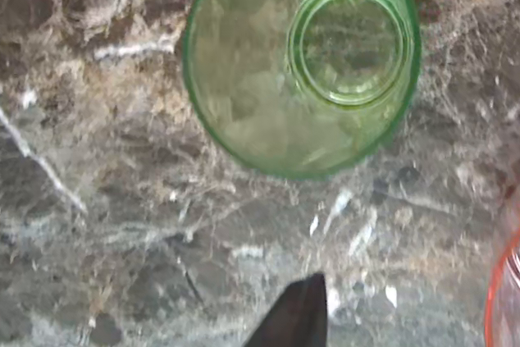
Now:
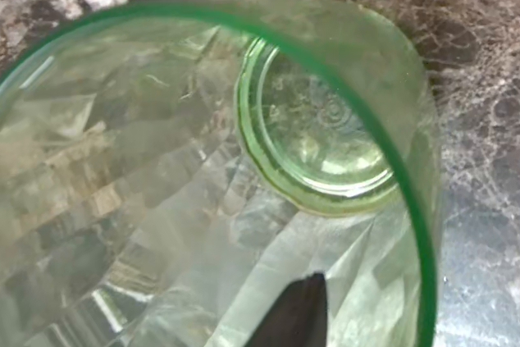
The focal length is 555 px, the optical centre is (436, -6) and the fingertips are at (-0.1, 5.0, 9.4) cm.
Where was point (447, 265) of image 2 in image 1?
[416, 155]
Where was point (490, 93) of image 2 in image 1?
[447, 41]
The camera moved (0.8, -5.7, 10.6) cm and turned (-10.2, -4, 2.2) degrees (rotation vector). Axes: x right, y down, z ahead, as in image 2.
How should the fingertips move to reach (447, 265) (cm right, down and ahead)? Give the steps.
Match in image 1: (416, 155)
Lens distortion: small
Corrected for the turn = (416, 155) rotated by (10.2, 4, -2.2) degrees = (459, 52)
Disparity in y = 52 - 265 = -213 px
Pixels from centre = 52 - (-6) = 58 px
Depth = (focal length * move down - pixels from centre * move ahead) / disparity = (555 * (-5.7) - 58 * 10.6) / (-213) = (-3163.5 - 614.8) / (-213) = -3778.3 / (-213) = 17.7 cm
Right of the camera ~ 0.3 cm
Down from the camera ~ 8.1 cm
From the fingertips = (right, down, depth) - fingertips = (0.3, 8.1, 17.7) - (-0.1, 5.0, 9.4) = (0.4, 3.1, 8.3) cm
Would closing now pinch that exact spot? no
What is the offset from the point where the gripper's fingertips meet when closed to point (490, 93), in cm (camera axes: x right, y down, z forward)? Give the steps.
Match in image 1: (447, 41)
Lens distortion: small
Corrected for the turn = (447, 41) rotated by (10.2, 4, -2.2) degrees = (486, -59)
Disparity in y = -59 - 93 = -152 px
Pixels from centre = -59 - (-6) = -53 px
Depth = (focal length * move down - pixels from centre * move ahead) / disparity = (555 * (-5.7) - (-53) * 10.6) / (-152) = (-3163.5 - (-561.8)) / (-152) = -2601.7 / (-152) = 17.1 cm
Right of the camera ~ 1.7 cm
Down from the camera ~ 2.8 cm
From the fingertips = (right, down, depth) - fingertips = (1.7, 2.8, 17.1) - (-0.1, 5.0, 9.4) = (1.8, -2.2, 7.7) cm
Would closing now pinch that exact spot? no
